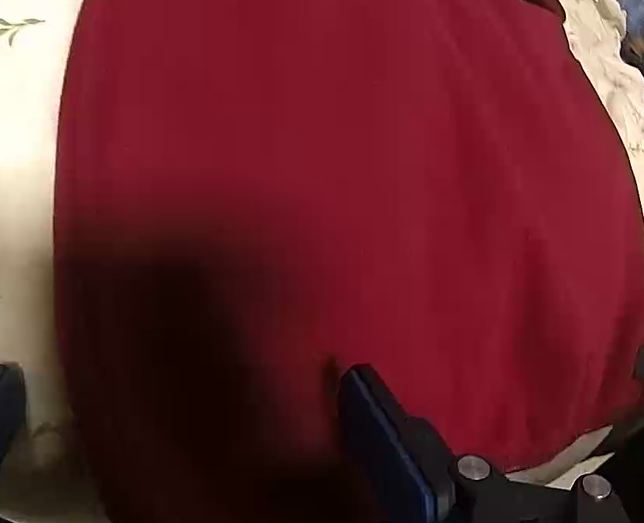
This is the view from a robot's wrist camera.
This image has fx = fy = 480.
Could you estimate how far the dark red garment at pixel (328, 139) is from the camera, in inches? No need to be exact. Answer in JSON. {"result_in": 6}
